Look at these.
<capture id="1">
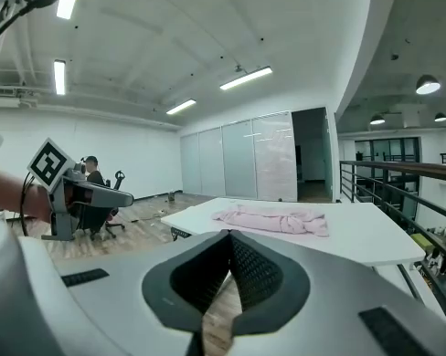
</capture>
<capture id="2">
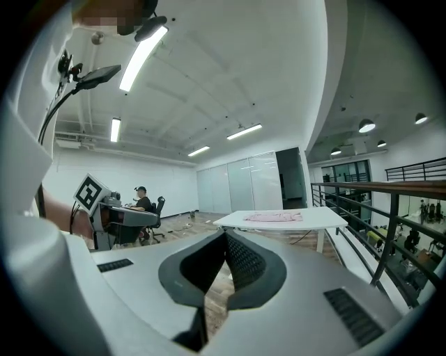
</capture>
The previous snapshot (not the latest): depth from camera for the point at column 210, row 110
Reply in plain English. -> By my estimate, the point at column 210, row 110 is 4.05 metres from the camera.
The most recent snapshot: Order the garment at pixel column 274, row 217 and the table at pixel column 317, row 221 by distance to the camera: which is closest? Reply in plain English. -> Measured from the camera, the closer of the garment at pixel column 274, row 217 and the table at pixel column 317, row 221 is the table.
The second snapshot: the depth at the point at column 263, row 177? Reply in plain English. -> Along the camera's viewing axis, the point at column 263, row 177 is 3.61 metres out.
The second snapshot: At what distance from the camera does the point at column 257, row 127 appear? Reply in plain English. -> The distance from the camera to the point at column 257, row 127 is 2.59 metres.
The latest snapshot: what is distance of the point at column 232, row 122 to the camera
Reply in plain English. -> The point at column 232, row 122 lies at roughly 3.41 metres from the camera.
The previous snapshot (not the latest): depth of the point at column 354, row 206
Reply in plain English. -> The z-distance from the camera to the point at column 354, row 206 is 0.62 metres.
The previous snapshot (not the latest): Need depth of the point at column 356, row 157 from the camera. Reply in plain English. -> Measured from the camera, the point at column 356, row 157 is 3.74 metres away.
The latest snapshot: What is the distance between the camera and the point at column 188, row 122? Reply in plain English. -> The picture puts the point at column 188, row 122 at a depth of 3.28 metres.
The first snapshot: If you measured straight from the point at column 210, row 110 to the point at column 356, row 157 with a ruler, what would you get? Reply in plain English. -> The point at column 356, row 157 lies at a distance from the point at column 210, row 110 of about 5.51 metres.
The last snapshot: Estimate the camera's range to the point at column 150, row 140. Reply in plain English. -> The point at column 150, row 140 is at a depth of 3.67 metres.
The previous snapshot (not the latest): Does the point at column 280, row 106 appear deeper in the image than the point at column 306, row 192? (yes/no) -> No
